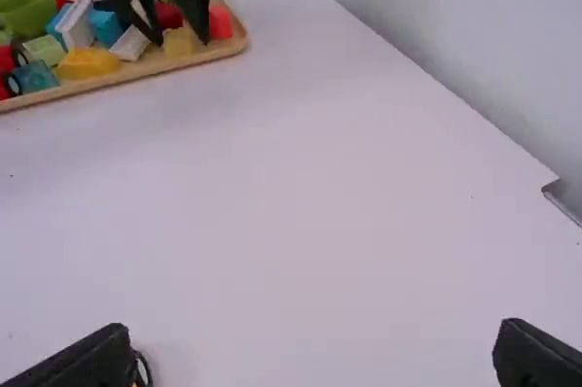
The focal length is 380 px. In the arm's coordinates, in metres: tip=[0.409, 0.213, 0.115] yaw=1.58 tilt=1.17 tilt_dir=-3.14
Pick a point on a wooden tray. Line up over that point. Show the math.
Wooden tray: pixel (146, 73)
Going straight down, the gripper lands: below the picture
Offset right in the picture ≈ -0.192 m
Offset up in the picture ≈ 0.363 m
Picture right, in the arm's axes = (cos(yaw), sin(yaw)) = (cos(1.58), sin(1.58)) = (-0.009, 1.000)
Picture up, in the arm's axes = (-sin(yaw), cos(yaw)) = (-1.000, -0.009)
Move = offset right * picture right + offset up * picture up = -0.192 * (-0.009, 1.000) + 0.363 * (-1.000, -0.009) = (-0.361, -0.195) m
Goal = tip + move = (0.409, 0.213) + (-0.361, -0.195) = (0.048, 0.018) m
Length of the move = sqrt((-0.361)^2 + (-0.195)^2) = 0.410 m
Lined up already (within 0.02 m)? 0.410 >= 0.02, so no
